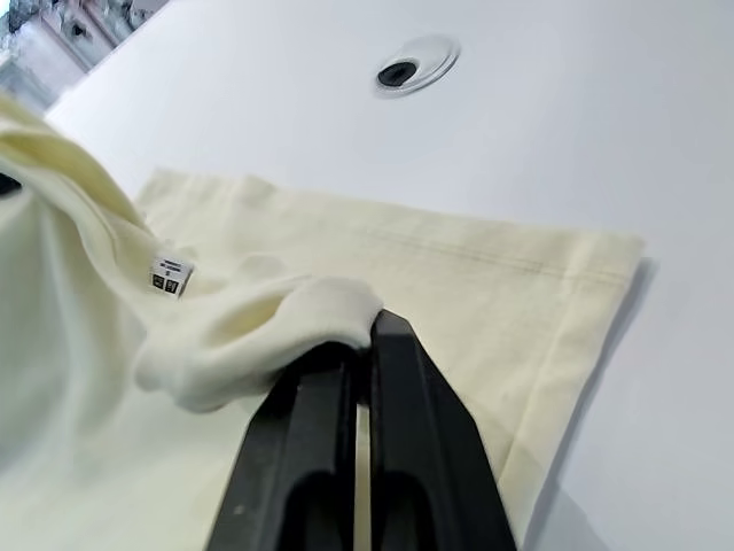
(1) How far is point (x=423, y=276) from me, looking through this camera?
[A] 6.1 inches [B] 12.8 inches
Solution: A
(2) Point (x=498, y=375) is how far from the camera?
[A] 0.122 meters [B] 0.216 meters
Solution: A
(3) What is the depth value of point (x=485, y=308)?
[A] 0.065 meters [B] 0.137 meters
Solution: B
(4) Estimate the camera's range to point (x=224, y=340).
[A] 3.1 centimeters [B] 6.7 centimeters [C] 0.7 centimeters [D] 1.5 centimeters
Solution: B
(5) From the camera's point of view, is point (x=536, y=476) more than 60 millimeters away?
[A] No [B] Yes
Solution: B
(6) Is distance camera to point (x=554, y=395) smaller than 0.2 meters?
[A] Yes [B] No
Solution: A
